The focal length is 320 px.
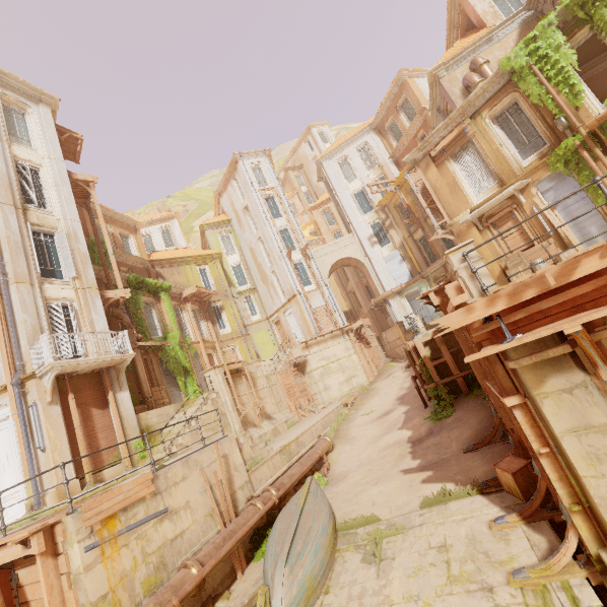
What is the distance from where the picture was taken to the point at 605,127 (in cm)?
1235

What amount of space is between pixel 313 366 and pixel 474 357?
21103 millimetres

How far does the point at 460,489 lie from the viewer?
7916 millimetres

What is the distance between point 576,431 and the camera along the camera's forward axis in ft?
15.7

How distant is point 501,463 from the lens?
24.1 ft

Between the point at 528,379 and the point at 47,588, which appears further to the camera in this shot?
the point at 47,588

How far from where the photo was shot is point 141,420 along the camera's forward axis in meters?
14.5

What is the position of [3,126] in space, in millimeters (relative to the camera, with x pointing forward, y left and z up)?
(15554, 14526, 8573)

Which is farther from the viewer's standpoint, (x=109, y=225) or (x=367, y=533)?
(x=109, y=225)

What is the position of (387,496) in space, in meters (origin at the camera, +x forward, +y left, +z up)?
(9.51, -2.44, -5.65)

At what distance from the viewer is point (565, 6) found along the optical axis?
12416 millimetres

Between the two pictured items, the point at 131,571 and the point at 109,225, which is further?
the point at 109,225

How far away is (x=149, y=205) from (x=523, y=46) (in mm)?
59002

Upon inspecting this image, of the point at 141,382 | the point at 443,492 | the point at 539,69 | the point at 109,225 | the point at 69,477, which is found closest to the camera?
the point at 443,492

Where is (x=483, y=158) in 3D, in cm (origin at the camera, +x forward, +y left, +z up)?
(1603, -880, 708)

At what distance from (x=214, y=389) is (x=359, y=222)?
891 inches

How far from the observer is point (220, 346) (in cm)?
2759

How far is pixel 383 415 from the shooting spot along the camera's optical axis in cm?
1734

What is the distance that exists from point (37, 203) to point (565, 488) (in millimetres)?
21086

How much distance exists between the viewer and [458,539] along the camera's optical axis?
684 cm

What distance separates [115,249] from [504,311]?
26.0 meters

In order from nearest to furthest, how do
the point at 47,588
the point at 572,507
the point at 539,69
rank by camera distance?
the point at 572,507 < the point at 47,588 < the point at 539,69

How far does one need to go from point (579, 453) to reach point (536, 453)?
2.14 feet
